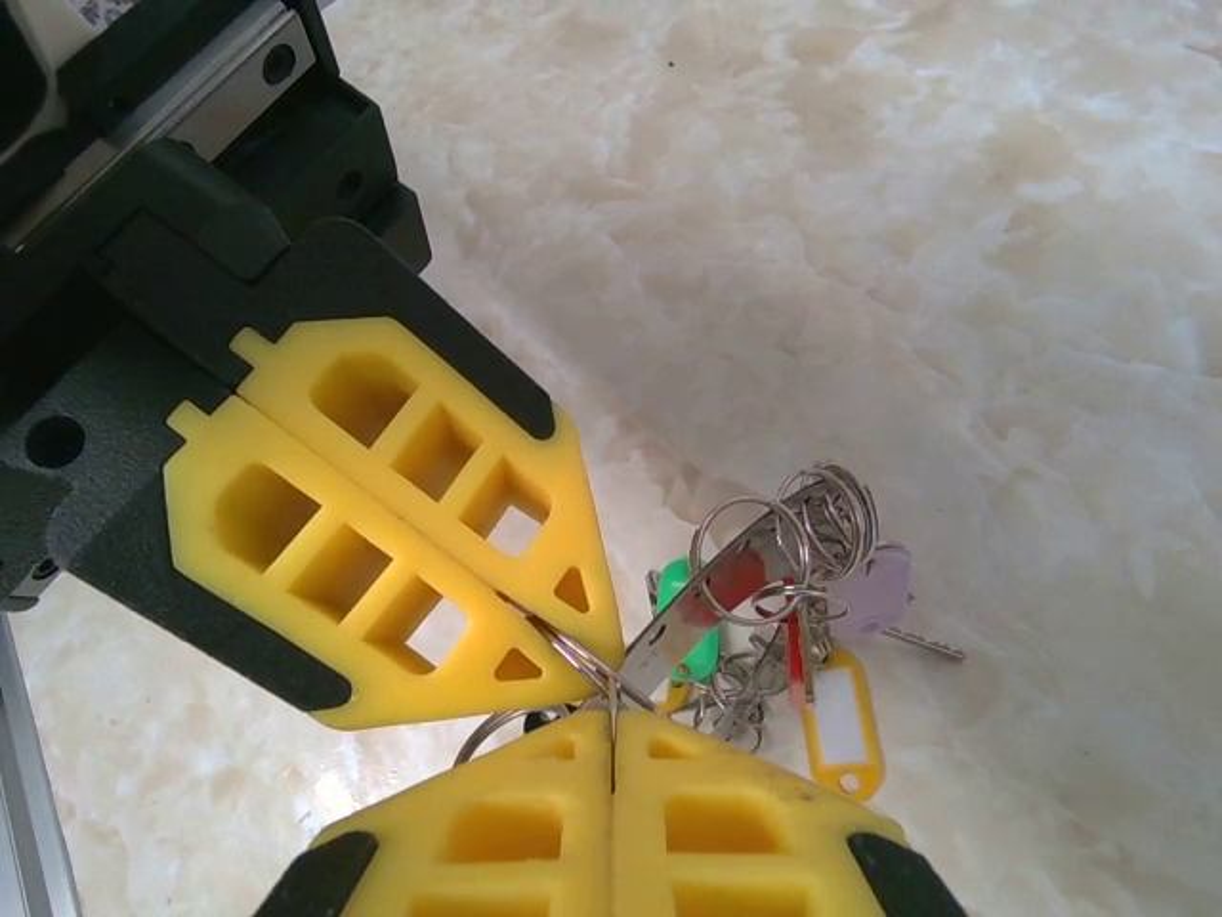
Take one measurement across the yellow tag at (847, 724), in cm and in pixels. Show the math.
Actual size: about 2.2 cm
Endpoints: (804, 731), (874, 720)
Size in the image = sqrt((874 - 804)^2 + (731 - 720)^2) = 71 px
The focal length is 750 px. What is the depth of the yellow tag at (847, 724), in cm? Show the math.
Depth = focal length * actual size / size in the image = 750 * 2.2 / 71 = 23.2 cm
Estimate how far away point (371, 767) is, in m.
0.28
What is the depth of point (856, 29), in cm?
40.3
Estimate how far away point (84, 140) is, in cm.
9.3
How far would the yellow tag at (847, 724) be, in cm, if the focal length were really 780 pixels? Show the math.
Depth = focal length * actual size / size in the image = 780 * 2.2 / 71 = 24.2 cm
